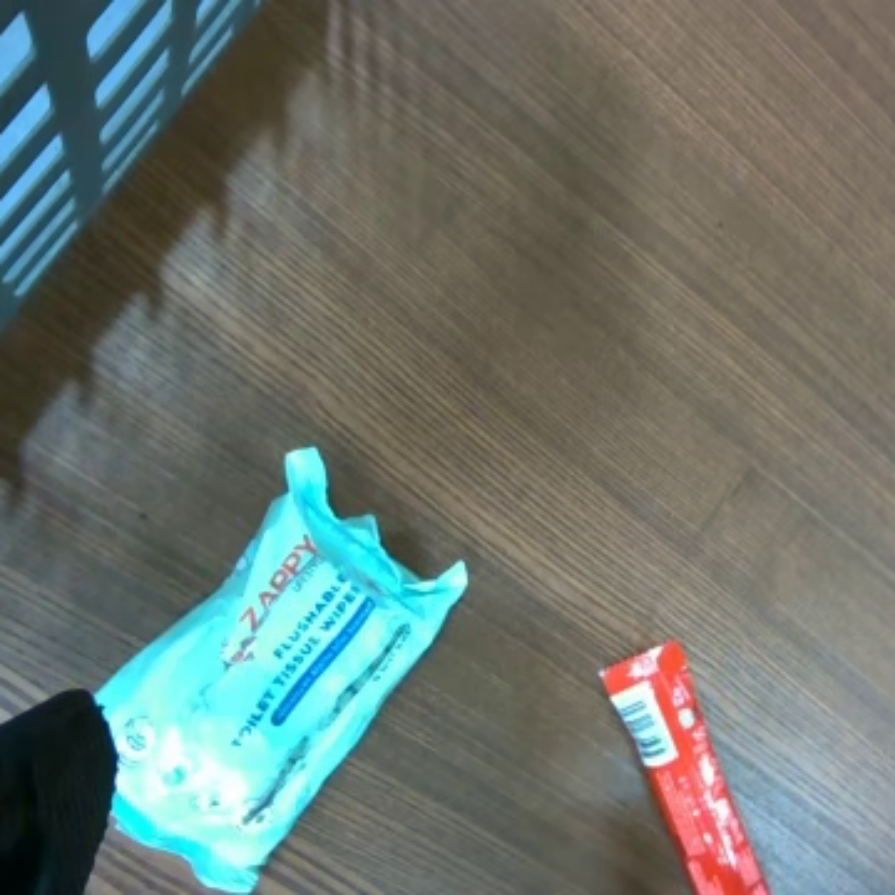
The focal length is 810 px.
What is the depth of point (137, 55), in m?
0.164
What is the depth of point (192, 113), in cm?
27.6
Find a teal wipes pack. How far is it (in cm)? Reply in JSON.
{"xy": [242, 707], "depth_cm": 24.5}
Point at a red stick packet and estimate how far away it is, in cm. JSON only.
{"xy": [650, 679], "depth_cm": 32.6}
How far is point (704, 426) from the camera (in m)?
0.342
